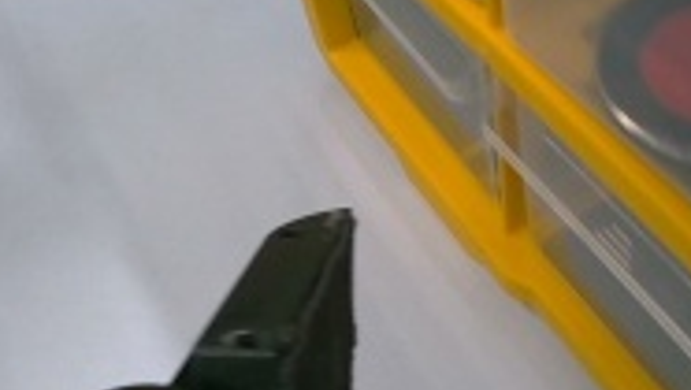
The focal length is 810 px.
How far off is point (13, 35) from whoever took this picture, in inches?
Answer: 17.5 inches
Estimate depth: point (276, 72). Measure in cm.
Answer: 39.0 centimeters
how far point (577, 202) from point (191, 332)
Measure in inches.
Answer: 6.7 inches
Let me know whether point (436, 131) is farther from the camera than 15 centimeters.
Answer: yes
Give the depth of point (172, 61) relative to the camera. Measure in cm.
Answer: 40.9 centimeters
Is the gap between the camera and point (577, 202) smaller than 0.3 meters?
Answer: yes
